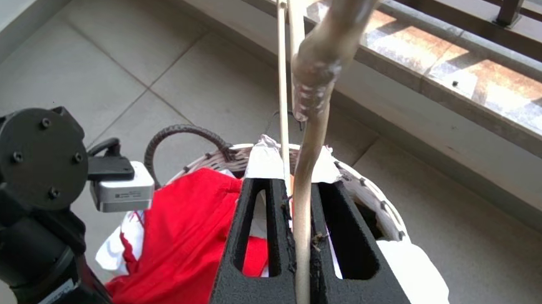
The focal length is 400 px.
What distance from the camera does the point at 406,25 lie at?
2.125 ft

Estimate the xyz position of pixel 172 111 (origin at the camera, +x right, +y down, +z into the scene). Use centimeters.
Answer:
(-25.9, -10.6, 105.4)

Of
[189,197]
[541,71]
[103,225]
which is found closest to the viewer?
[189,197]

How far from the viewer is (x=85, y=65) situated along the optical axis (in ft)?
4.036

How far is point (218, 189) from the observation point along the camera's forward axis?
457mm

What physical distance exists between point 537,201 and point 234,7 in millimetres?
684

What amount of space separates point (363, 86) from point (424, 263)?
421 millimetres

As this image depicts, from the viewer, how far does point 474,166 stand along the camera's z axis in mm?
696

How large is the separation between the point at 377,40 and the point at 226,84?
0.481 m

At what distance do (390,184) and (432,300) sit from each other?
1.501ft

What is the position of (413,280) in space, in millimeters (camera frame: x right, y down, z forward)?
(139, 127, 398)

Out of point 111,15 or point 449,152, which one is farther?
point 111,15

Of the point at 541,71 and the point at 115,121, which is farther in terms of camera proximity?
the point at 115,121

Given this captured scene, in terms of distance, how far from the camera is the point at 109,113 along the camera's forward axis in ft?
3.647

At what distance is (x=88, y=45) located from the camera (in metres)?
1.269

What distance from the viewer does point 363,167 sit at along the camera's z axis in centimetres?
85.8

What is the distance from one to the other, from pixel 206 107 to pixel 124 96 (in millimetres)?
271

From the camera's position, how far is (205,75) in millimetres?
1075

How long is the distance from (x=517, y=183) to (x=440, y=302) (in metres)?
0.350

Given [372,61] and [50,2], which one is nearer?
[372,61]

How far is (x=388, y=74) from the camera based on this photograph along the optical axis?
66.0cm

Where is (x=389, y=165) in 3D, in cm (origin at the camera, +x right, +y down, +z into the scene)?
(24.1, 2.8, 84.4)

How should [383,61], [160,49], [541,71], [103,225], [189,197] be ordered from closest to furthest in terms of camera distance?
[189,197] < [541,71] < [383,61] < [103,225] < [160,49]
